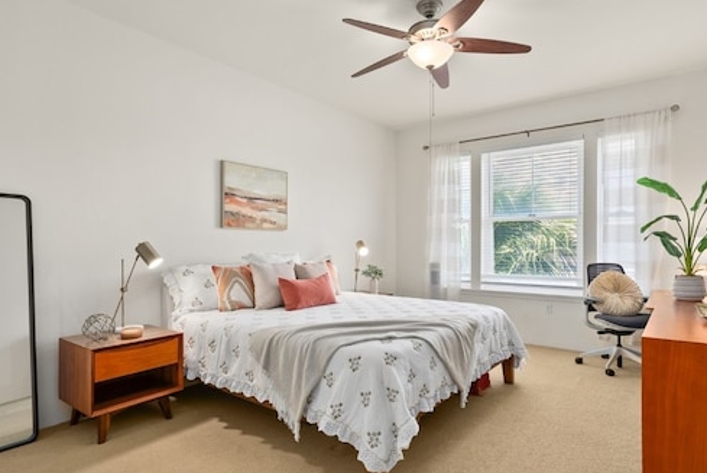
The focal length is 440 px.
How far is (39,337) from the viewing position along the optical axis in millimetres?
2785

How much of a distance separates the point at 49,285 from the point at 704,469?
11.2 feet

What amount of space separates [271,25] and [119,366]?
8.07 ft

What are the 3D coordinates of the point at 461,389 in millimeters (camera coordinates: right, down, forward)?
(648, 912, 2576)

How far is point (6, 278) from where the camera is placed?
2624mm

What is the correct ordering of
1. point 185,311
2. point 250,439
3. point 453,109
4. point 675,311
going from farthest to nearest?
point 453,109, point 185,311, point 250,439, point 675,311

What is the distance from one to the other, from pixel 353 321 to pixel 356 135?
10.3 ft

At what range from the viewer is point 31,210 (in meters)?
2.75

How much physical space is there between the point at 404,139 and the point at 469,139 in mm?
969

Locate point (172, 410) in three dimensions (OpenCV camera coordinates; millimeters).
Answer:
(-1263, 1219, 3109)

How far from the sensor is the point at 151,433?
2.74 metres

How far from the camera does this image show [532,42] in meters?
3.37

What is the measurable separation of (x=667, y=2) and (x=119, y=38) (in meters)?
3.70

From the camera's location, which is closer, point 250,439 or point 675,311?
point 675,311

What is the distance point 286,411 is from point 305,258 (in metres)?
2.29

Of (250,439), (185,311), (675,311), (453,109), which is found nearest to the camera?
(675,311)

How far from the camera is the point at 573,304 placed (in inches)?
178

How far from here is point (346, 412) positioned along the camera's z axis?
2.12 meters

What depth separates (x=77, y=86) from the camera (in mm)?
2982

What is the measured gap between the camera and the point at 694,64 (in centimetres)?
375

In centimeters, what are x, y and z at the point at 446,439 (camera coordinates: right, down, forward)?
(55, 120, 257)

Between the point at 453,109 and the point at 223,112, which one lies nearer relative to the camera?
the point at 223,112
